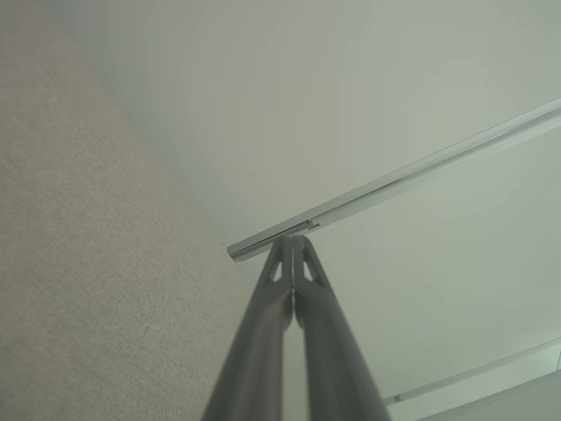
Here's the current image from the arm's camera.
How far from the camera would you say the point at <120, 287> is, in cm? Looks like 22.7 centimeters.
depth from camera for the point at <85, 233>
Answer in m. About 0.221 meters from the camera.
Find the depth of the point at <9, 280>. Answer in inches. 6.3 inches from the camera.
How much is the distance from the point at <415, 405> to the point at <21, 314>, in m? Looks like 1.515 meters.
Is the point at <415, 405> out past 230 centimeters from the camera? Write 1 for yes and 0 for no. 0
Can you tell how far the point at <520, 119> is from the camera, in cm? Its depth is about 60.7 centimeters.
